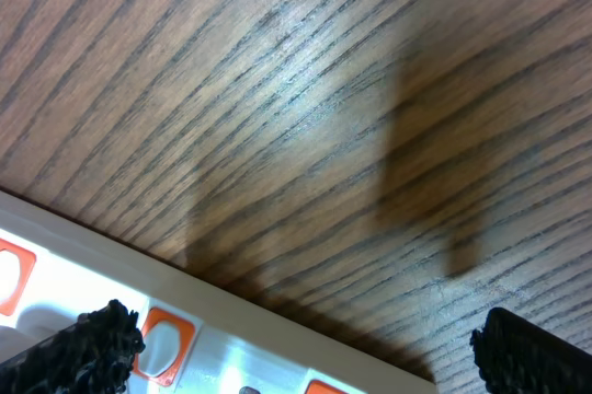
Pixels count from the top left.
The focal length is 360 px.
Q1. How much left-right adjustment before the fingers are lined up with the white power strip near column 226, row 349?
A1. left by 26 mm

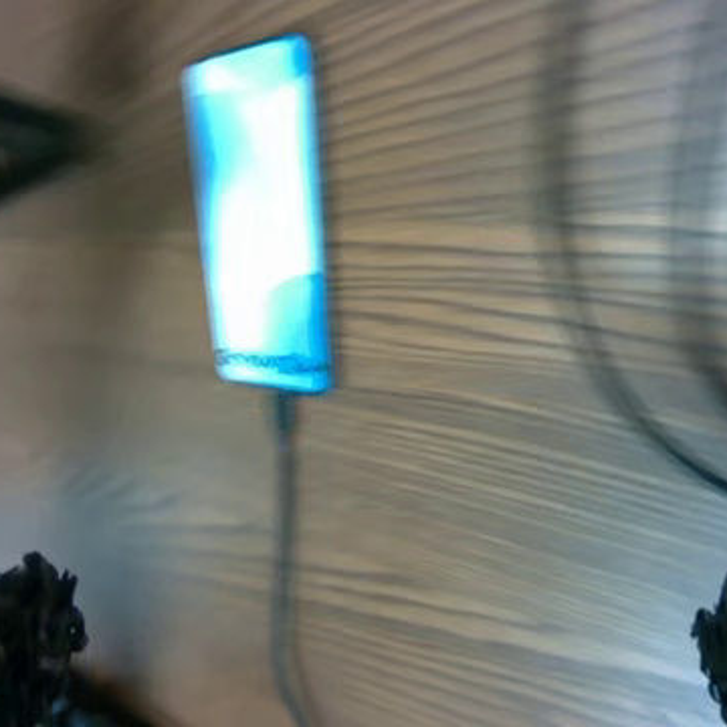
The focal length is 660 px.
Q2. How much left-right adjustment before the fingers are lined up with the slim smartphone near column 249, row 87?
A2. left by 70 mm

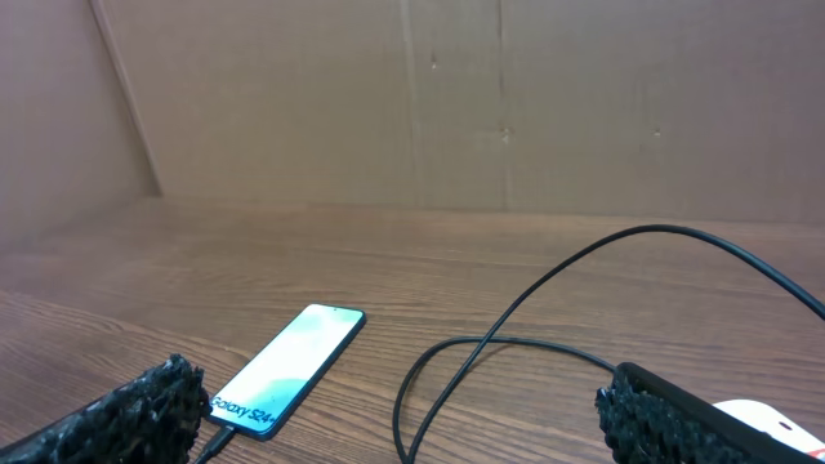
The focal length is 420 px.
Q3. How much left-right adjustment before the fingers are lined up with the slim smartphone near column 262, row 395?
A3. left by 124 mm

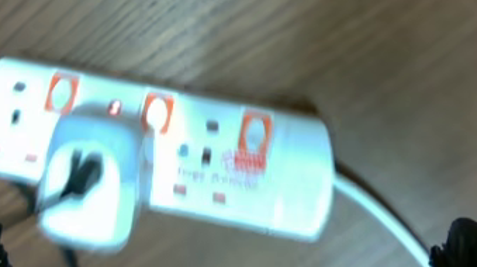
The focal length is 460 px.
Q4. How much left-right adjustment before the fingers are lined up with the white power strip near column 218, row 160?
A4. left by 5 mm

